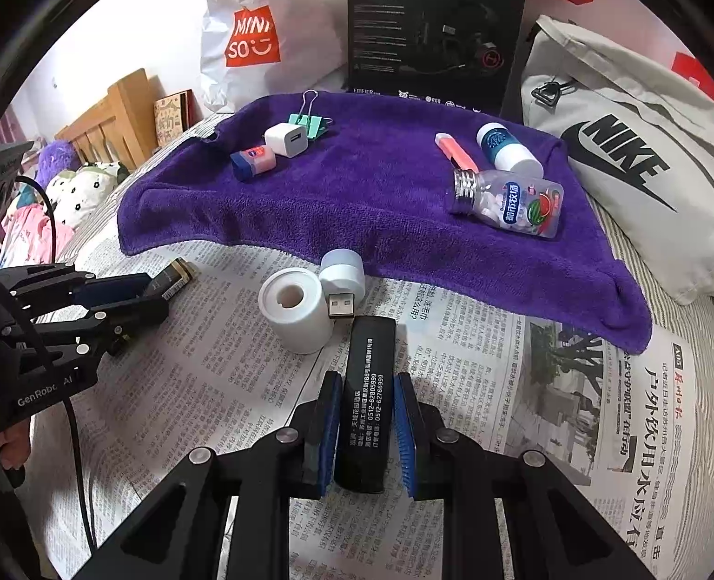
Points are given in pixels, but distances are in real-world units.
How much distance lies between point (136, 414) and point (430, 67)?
0.426 metres

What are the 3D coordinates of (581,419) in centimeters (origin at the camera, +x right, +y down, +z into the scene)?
(11.6, 6.5, 10.2)

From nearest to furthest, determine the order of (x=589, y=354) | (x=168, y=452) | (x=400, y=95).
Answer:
(x=168, y=452) → (x=589, y=354) → (x=400, y=95)

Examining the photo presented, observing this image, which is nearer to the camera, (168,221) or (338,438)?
(338,438)

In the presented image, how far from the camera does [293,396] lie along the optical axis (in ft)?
0.394

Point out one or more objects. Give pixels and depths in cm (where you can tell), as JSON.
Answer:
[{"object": "purple towel", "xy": [362, 202]}, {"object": "grey bag", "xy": [618, 146]}, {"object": "small blue-capped jar", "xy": [252, 161], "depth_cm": 20.2}, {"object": "black lighter", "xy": [366, 402], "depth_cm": 10.9}, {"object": "pink pen", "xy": [455, 153], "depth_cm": 21.5}, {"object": "black box", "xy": [436, 44]}]

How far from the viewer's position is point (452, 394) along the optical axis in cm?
11.9

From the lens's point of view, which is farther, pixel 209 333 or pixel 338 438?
pixel 209 333

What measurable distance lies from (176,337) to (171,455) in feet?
0.218

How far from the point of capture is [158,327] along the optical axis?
0.142m

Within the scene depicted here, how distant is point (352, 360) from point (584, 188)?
30.4 centimetres

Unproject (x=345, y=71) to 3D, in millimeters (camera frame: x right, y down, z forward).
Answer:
(-19, -311, 318)

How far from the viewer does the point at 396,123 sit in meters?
0.261

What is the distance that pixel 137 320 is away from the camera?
0.124m

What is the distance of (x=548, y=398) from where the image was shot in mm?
112

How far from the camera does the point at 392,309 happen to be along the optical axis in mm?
145

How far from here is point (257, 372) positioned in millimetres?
127

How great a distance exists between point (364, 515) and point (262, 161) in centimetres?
24.1
